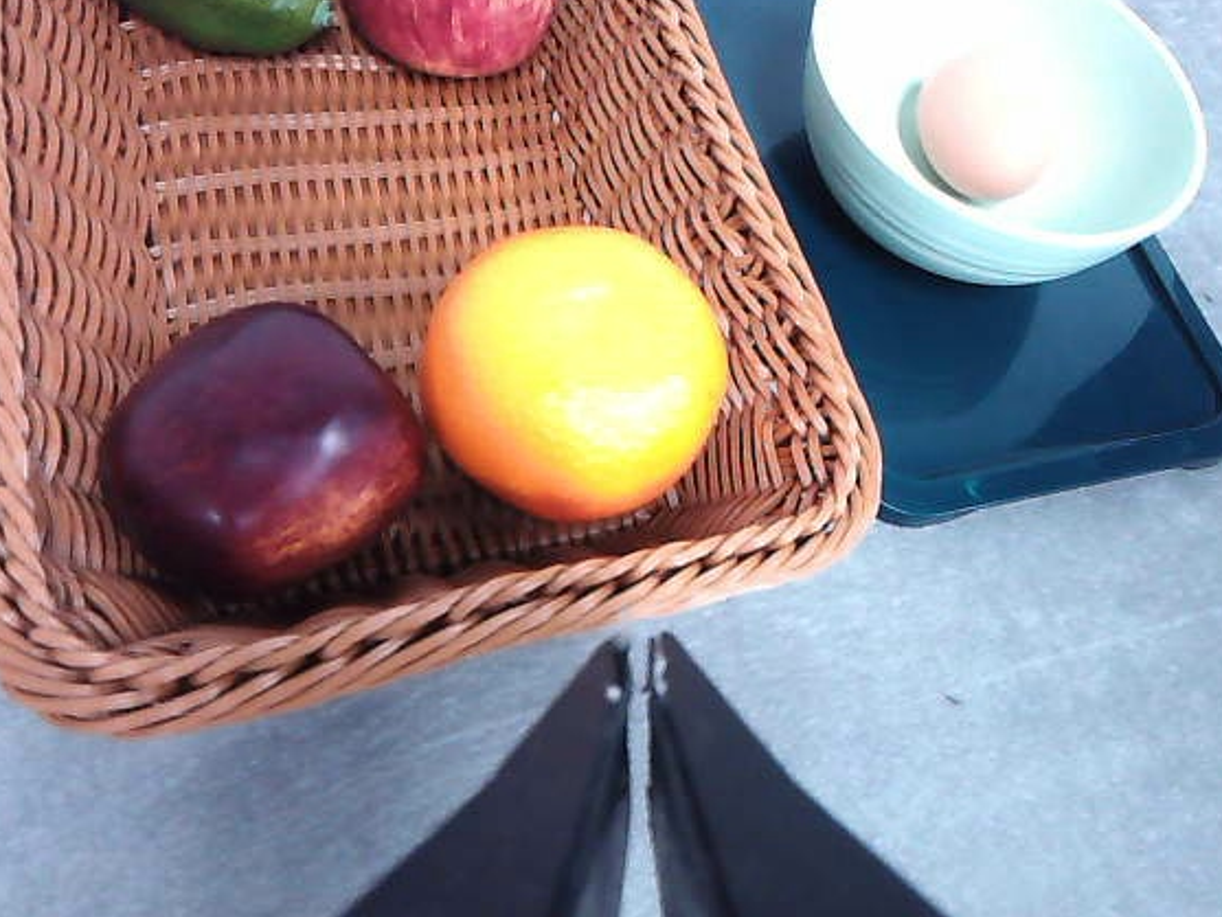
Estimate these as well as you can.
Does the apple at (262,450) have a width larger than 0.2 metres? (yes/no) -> no
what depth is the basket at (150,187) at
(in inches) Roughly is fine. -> Somewhere near 12 inches.
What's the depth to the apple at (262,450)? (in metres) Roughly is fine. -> Roughly 0.21 metres from the viewpoint.
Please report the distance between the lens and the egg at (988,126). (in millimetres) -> Its depth is about 359 millimetres.
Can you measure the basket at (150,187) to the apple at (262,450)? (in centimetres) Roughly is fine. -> That's roughly 13 centimetres.
